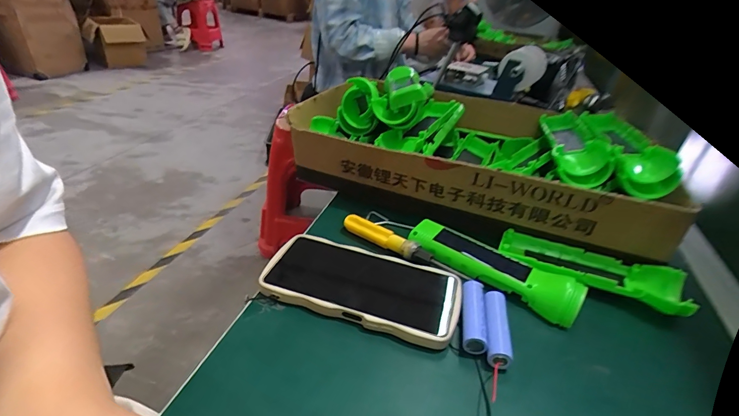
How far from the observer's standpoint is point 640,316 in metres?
0.339

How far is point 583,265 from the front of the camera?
387 millimetres

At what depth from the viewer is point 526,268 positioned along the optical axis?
359 millimetres

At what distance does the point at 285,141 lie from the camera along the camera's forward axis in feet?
4.176

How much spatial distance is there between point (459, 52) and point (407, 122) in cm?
70.4

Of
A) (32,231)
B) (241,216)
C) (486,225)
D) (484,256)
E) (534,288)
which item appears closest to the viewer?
(32,231)

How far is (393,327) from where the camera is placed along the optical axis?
0.993 feet

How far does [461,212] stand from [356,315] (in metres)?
0.180

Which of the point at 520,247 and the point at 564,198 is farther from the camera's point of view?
the point at 520,247

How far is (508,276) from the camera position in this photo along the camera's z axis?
1.152 ft

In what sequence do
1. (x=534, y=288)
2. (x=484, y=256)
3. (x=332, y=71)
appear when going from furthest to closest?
(x=332, y=71) > (x=484, y=256) > (x=534, y=288)

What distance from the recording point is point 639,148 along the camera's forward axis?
16.25 inches

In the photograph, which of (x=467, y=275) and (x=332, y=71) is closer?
(x=467, y=275)

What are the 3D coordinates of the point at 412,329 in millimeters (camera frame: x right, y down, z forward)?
(33, 94, 298)

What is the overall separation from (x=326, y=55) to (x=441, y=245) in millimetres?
858

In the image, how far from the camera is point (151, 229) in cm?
156.9

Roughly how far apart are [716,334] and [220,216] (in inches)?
67.49

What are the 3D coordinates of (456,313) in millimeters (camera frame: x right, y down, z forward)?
(71, 86, 315)

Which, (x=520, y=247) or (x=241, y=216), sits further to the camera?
(x=241, y=216)

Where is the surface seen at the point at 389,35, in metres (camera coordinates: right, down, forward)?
(0.051, -0.438, 0.983)

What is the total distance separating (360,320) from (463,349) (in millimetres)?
82

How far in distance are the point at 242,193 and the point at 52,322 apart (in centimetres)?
176.4

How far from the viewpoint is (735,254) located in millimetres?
506
